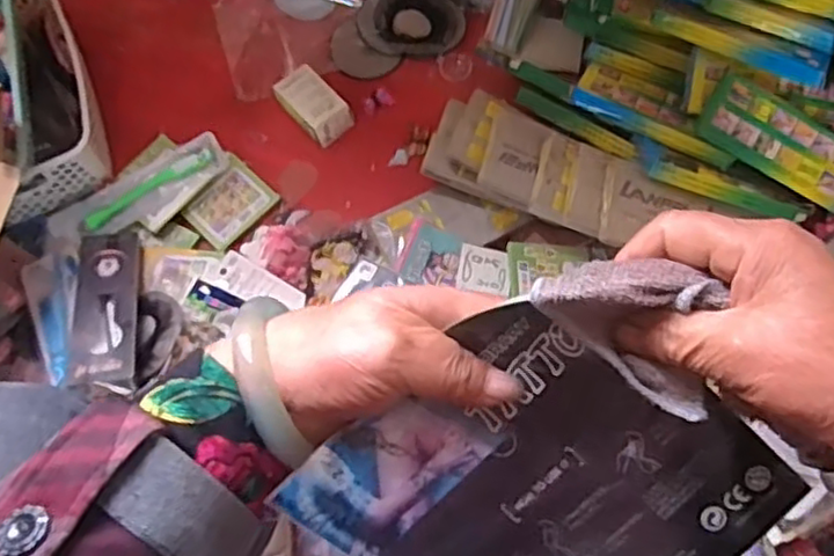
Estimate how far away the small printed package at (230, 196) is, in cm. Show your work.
Edges: (256, 174), (200, 235)
Physical size ≈ 9.7 cm
Size in pixels = √((256 − 200)² + (235 − 174)²) = 83 px
Focal length ≈ 760 px
Distance from the camera = focal length × physical size ÷ size in pixels = 760 × 9.7 ÷ 83 = 88.8 cm
